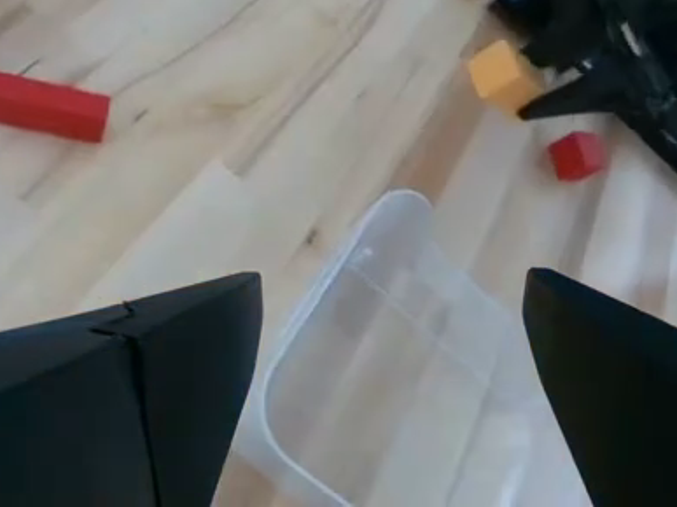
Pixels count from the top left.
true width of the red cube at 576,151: 4.2 cm
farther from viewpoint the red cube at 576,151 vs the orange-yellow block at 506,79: the red cube
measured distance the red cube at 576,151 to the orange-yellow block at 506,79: 12.0 cm
